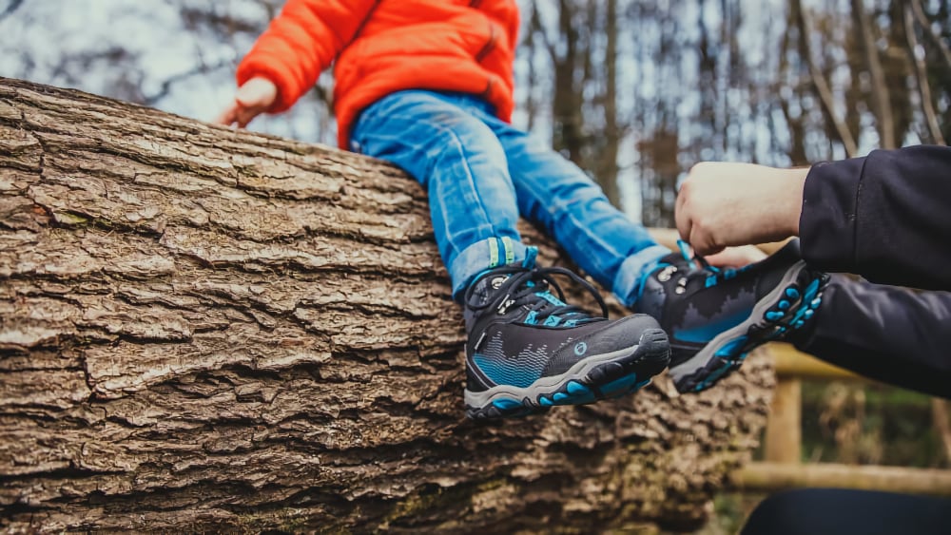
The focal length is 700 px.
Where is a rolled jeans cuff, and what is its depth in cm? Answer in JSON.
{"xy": [483, 260], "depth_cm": 59.5}
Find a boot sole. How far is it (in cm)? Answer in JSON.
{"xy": [577, 382], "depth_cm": 49.1}
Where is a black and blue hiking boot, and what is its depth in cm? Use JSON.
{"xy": [549, 346], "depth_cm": 52.2}
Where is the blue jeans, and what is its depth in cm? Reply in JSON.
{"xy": [501, 190], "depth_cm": 63.7}
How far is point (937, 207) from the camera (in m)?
0.403
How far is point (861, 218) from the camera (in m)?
0.416
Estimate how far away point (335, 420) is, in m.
0.587
